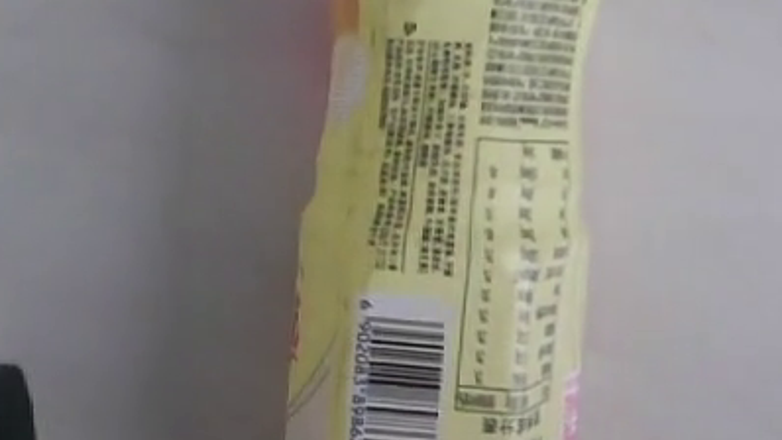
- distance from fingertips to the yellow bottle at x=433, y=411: 3 in
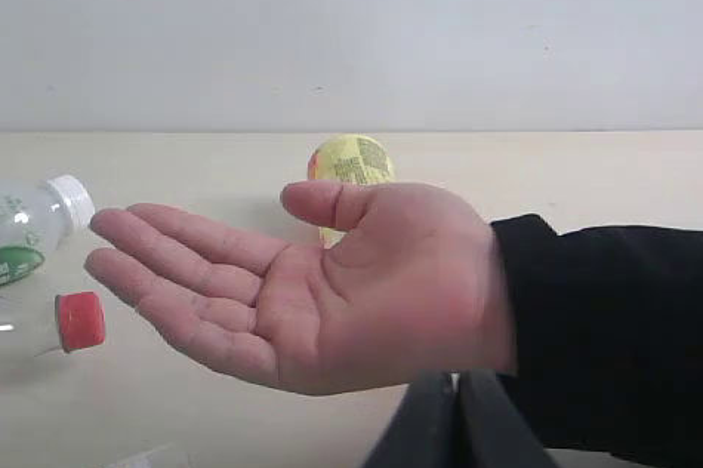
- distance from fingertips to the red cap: 13 in
